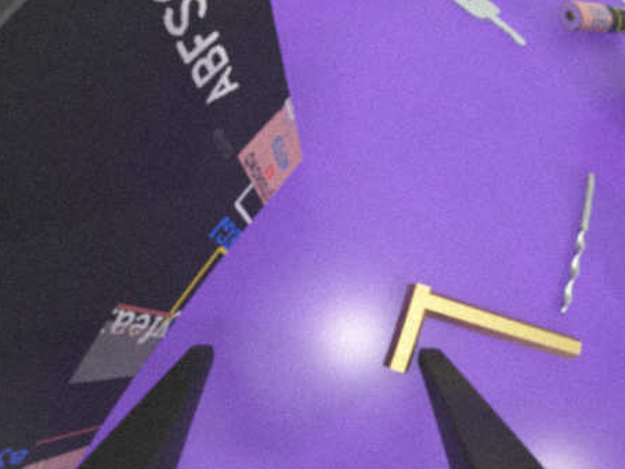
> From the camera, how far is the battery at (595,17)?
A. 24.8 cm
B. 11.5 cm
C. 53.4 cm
B. 11.5 cm
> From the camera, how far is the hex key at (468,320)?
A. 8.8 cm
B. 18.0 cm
A. 8.8 cm
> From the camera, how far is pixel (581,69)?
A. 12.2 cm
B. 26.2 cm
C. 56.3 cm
A. 12.2 cm
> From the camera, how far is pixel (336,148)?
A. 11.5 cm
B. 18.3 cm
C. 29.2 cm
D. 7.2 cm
A. 11.5 cm
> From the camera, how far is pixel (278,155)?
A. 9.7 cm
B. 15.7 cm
A. 9.7 cm
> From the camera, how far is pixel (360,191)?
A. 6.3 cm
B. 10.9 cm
B. 10.9 cm
